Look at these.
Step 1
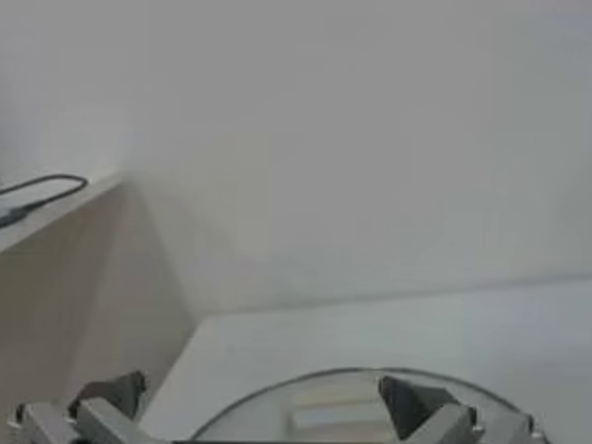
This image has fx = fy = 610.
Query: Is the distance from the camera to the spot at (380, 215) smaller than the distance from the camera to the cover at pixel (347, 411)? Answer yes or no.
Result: no
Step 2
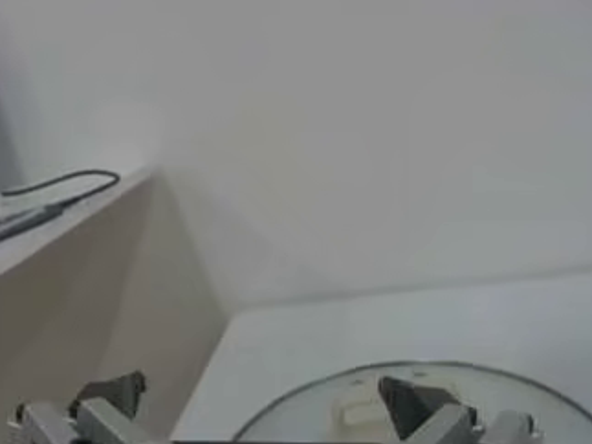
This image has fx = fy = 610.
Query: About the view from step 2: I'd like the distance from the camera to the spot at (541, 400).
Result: I'd say 0.485 metres.
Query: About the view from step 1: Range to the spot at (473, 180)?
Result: Estimated at 0.693 metres.
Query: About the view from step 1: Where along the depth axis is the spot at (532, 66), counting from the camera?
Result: Close to 0.658 metres.
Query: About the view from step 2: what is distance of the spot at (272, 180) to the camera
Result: Roughly 0.723 metres.
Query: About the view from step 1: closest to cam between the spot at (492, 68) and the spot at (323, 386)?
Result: The nearer one is the spot at (323, 386).
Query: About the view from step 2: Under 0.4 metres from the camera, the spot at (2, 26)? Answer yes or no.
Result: no
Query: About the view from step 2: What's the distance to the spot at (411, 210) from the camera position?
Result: Approximately 0.706 metres.
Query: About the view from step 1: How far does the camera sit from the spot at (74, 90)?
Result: That's 0.733 metres.
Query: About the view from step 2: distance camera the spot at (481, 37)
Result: 0.650 metres, roughly.
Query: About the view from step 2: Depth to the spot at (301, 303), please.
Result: Around 0.740 metres.
